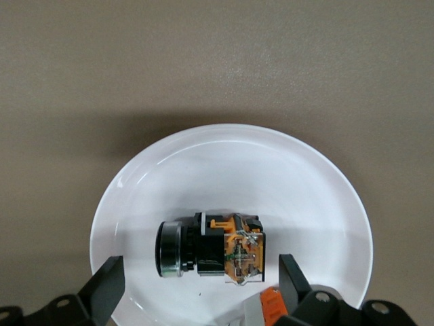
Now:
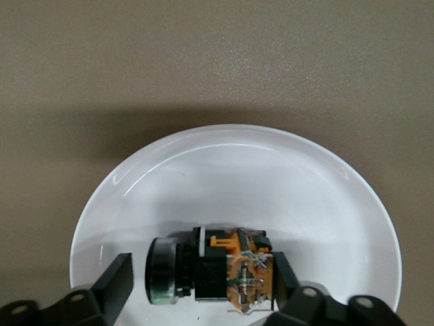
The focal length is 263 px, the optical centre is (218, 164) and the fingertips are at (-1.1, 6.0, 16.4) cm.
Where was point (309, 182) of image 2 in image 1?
[295, 174]
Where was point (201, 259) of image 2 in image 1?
[202, 237]
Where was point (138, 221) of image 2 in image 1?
[148, 208]
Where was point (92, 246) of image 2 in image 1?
[108, 230]
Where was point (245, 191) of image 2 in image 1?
[240, 182]
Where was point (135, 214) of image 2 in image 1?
[145, 202]
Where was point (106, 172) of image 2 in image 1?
[118, 167]
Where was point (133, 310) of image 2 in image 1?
[144, 286]
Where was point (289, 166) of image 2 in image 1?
[278, 159]
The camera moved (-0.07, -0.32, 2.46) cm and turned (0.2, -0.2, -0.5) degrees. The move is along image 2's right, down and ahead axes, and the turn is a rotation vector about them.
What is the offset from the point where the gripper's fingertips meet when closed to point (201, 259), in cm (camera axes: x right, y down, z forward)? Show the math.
Match in image 1: (202, 237)
Lens distortion: small
Corrected for the turn = (202, 237) rotated by (-0.2, 0.2, 0.5) degrees = (202, 238)
Disparity in y = 238 - 259 = -21 px
Pixels from centre = 238 - 164 = 74 px
Depth = (focal length * move down - pixels from centre * move ahead) / disparity = (263 * (-0.32) - 74 * 2.46) / (-21) = (-84.16 - 182.04) / (-21) = -266.2 / (-21) = 12.7 cm
Right of the camera = (x - centre x) * depth / focal length = (201 - 218) * 12.7 / 263 = -0.8 cm
Down from the camera = (y - centre y) * depth / focal length = (259 - 164) * 12.7 / 263 = 4.6 cm
Offset = (right, down, depth) - fingertips = (-0.8, 4.6, 12.7) - (-1.1, 6.0, 16.4) = (0.3, -1.4, -3.7) cm
Between the fingers? maybe
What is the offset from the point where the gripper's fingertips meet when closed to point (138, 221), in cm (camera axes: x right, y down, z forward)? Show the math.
Match in image 1: (148, 208)
Lens distortion: small
Corrected for the turn = (148, 208) rotated by (-0.2, 0.2, 0.5) degrees = (149, 208)
Disparity in y = 208 - 221 = -13 px
Pixels from centre = 208 - 164 = 44 px
Depth = (focal length * move down - pixels from centre * move ahead) / disparity = (263 * (-0.32) - 44 * 2.46) / (-13) = (-84.16 - 108.24) / (-13) = -192.4 / (-13) = 14.8 cm
Right of the camera = (x - centre x) * depth / focal length = (138 - 218) * 14.8 / 263 = -4.5 cm
Down from the camera = (y - centre y) * depth / focal length = (221 - 164) * 14.8 / 263 = 3.2 cm
Offset = (right, down, depth) - fingertips = (-4.5, 3.2, 14.8) - (-1.1, 6.0, 16.4) = (-3.4, -2.8, -1.6) cm
Between the fingers? no
